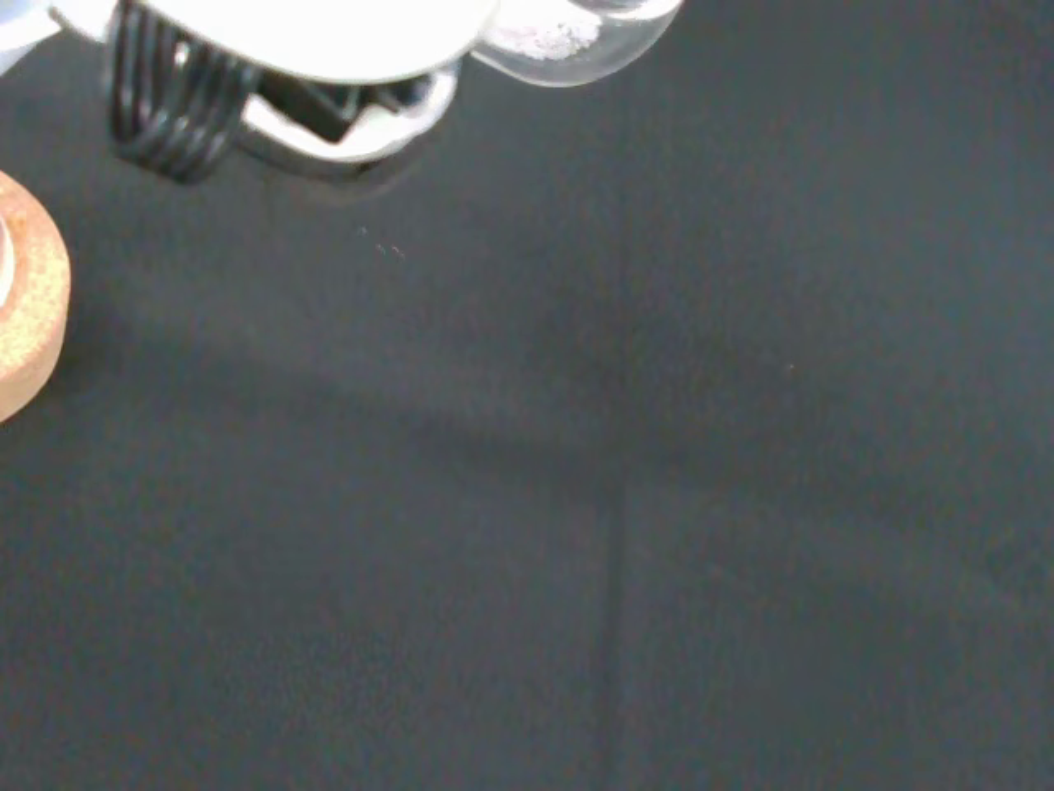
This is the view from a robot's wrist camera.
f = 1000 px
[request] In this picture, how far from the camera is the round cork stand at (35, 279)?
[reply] Approx. 10.5 inches.
